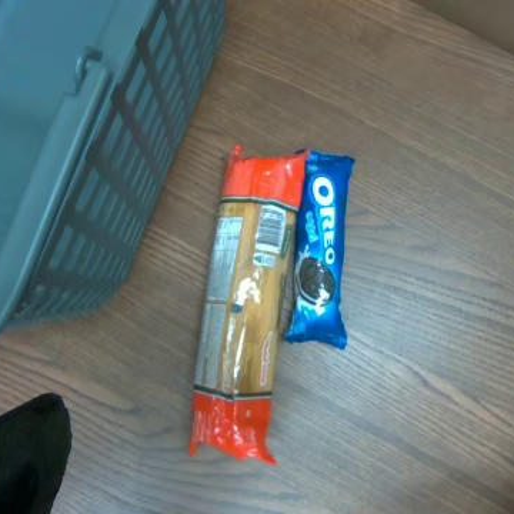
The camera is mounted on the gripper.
Laterally, the orange cracker pack located at [240, 321] lies away from the gripper tips by 6cm to the left.
Distance from the fingertips to the blue Oreo pack located at [319, 269]: 35cm.
